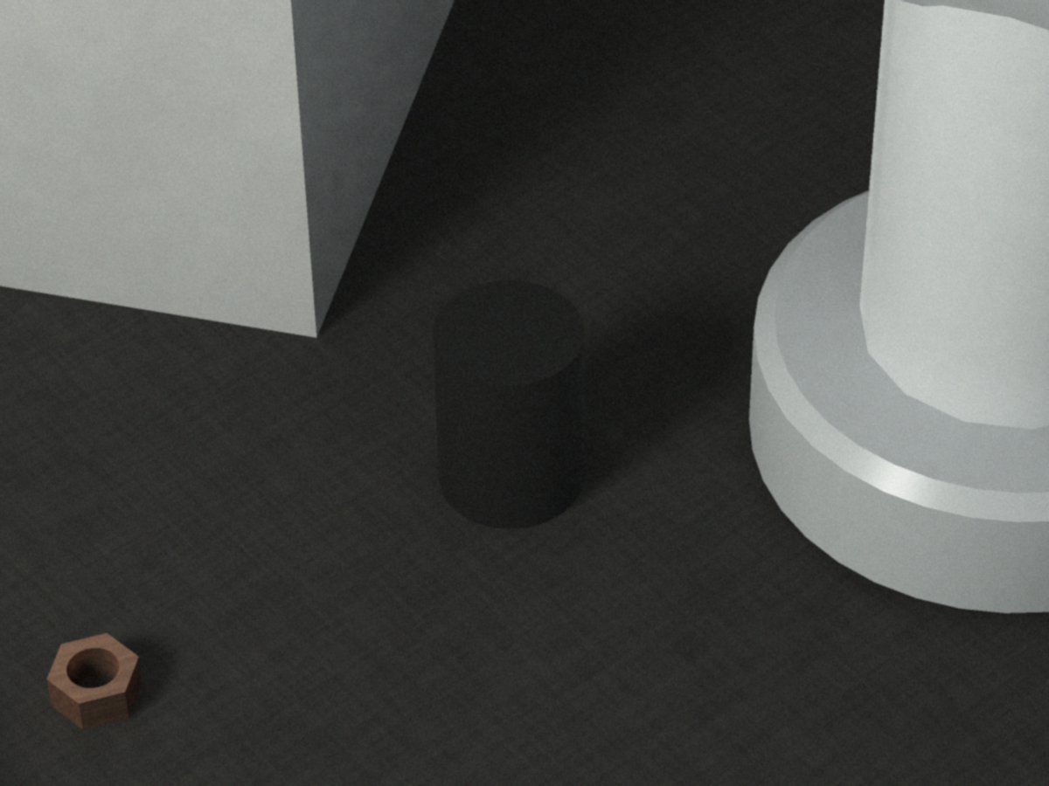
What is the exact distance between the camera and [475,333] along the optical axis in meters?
0.687

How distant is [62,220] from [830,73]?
0.190 metres

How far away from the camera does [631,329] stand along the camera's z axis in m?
0.747

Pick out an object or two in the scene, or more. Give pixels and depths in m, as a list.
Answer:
- nut (90,664): 0.676 m

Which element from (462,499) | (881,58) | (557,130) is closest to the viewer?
(881,58)

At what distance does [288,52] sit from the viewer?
69.0 cm

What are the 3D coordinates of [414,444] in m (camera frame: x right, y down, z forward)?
(-0.023, 0.011, 0.724)

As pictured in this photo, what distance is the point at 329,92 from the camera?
28.47 inches

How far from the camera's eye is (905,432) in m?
0.676

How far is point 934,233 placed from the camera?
65.0 cm

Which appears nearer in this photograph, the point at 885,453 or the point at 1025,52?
the point at 1025,52

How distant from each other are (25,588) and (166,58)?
11.2 centimetres

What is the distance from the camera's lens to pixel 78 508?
71.1 cm

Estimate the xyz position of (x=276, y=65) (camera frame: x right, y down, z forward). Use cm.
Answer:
(-5.1, -6.7, 69.3)

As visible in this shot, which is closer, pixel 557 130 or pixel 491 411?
pixel 491 411

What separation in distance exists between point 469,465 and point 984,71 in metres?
0.144

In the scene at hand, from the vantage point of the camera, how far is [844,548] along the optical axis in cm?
68.9

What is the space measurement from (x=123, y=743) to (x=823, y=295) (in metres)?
0.170
